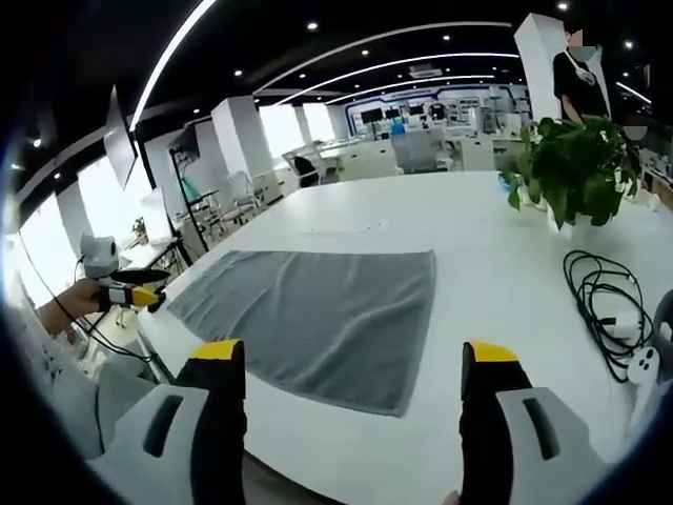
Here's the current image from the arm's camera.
Checking: how far is the towel @ column 315, row 316 from my camera right now (millimeters)?
About 382 mm
quick q: the point at column 524, row 179 under 300 mm from the cam? Return a boolean.
False
Tell me how far into the scene the point at column 318, row 228 sits, measured from the camera. Use millimeters.
About 731 mm
Given the point at column 282, row 419 and the point at column 186, row 155, return the one farther from the camera.
The point at column 186, row 155
Which is farther away in this picture, the point at column 178, row 209 or the point at column 301, row 298?
The point at column 178, row 209
I want to know how far the point at column 389, row 118 is from the camera. Use millimeters.
About 5277 mm
